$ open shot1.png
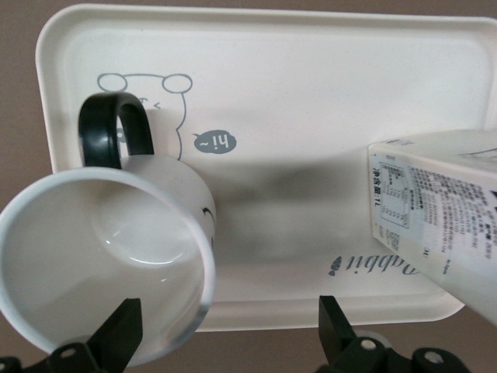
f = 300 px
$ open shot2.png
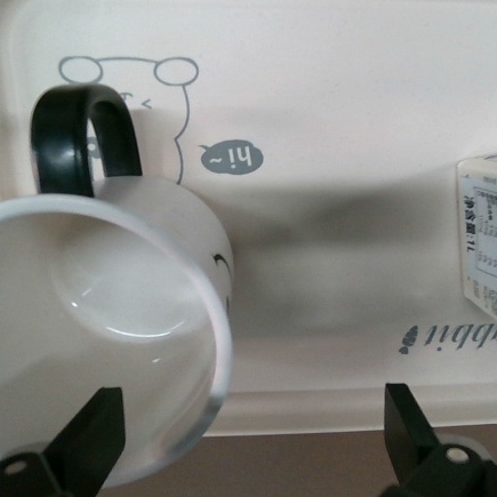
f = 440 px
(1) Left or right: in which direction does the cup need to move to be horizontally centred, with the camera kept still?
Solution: right
